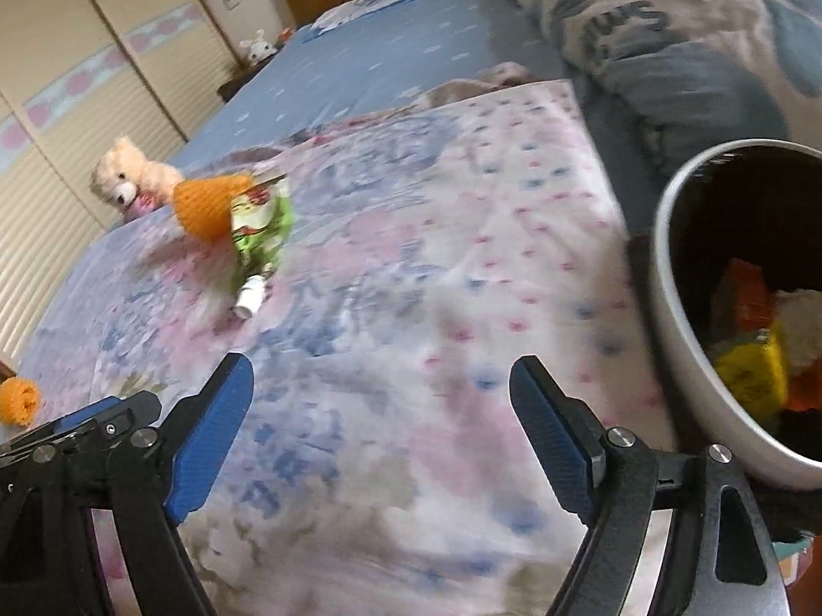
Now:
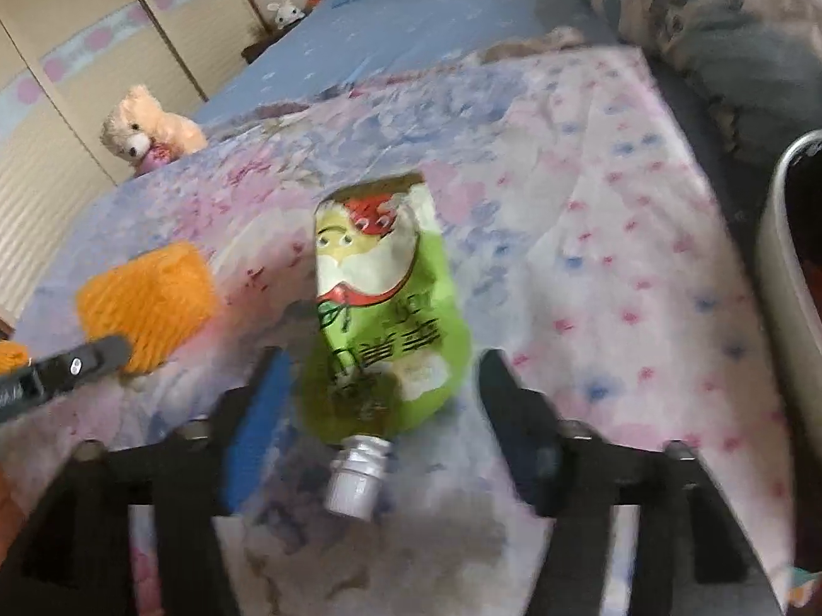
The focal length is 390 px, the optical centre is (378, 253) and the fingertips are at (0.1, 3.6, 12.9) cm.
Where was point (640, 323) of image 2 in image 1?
[526, 330]
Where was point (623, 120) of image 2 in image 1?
[537, 157]
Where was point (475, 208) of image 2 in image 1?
[404, 247]
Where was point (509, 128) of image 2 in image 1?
[438, 173]
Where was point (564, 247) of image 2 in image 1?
[471, 273]
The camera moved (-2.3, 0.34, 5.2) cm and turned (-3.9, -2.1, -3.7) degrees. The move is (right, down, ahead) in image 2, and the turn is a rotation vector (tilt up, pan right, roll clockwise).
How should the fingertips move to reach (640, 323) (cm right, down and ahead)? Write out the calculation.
Same point in image 1: (526, 330)
Lens distortion: too large to triangulate
Depth by eye ~ 11.8 cm
Right of the camera ~ 9.6 cm
Down from the camera ~ 2.6 cm
From the fingertips = (right, down, depth) - fingertips = (9.6, 2.6, 11.8) - (0.1, 3.6, 12.9) = (9.5, -1.0, -1.1) cm
Between the fingers? no
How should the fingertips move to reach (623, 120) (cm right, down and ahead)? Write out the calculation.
Same point in image 1: (537, 157)
Lens distortion: too large to triangulate
Depth by eye ~ 19.6 cm
Right of the camera ~ 15.2 cm
Down from the camera ~ -8.3 cm
From the fingertips = (right, down, depth) - fingertips = (15.2, -8.3, 19.6) - (0.1, 3.6, 12.9) = (15.1, -11.9, 6.7) cm
Between the fingers? no
